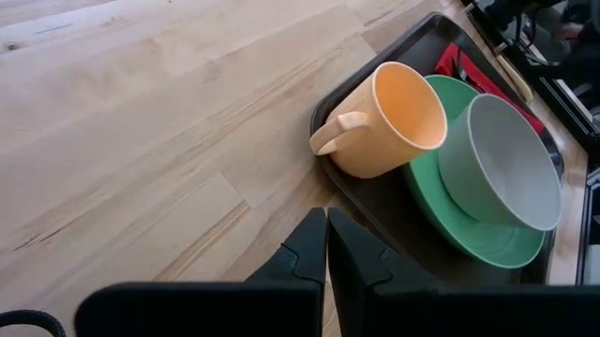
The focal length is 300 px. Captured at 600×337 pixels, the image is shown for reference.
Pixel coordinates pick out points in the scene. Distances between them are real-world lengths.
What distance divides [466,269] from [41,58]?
45.2 centimetres

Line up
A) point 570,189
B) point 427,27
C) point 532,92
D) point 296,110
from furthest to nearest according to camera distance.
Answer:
point 532,92 > point 570,189 > point 427,27 > point 296,110

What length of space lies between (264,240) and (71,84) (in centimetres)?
19.0

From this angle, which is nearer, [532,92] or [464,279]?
[464,279]

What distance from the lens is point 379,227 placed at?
0.303 metres

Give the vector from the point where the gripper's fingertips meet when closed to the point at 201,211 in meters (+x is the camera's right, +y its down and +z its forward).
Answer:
(-0.089, 0.012, 0.128)

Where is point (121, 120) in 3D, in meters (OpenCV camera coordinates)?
(-0.140, -0.039, 0.234)

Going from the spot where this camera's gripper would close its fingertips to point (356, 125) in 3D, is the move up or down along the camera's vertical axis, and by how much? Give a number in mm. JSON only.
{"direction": "up", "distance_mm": 55}

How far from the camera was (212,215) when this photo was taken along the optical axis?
240 mm

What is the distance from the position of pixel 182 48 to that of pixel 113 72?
0.066 metres

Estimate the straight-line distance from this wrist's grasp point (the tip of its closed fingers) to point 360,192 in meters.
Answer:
0.214

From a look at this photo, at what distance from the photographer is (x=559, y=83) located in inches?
26.64

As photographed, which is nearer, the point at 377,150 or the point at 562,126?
the point at 377,150

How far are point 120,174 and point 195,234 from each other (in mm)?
69

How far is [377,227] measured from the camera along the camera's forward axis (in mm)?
302

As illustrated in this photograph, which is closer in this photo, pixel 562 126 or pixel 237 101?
pixel 237 101

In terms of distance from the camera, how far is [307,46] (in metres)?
0.363

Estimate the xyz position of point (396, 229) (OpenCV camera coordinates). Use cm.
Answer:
(10.0, 6.3, 32.2)

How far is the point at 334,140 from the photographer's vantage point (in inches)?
11.27

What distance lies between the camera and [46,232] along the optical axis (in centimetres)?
18.8

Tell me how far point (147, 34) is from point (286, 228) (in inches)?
8.44

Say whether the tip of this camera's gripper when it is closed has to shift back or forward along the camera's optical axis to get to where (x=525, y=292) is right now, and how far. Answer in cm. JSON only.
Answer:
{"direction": "back", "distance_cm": 7.4}

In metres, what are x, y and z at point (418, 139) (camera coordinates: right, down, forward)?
(0.113, -0.031, 0.293)

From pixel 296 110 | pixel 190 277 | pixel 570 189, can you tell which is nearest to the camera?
pixel 190 277

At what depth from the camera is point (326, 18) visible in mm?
402

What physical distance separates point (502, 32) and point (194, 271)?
749mm

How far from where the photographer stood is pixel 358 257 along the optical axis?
0.228 ft
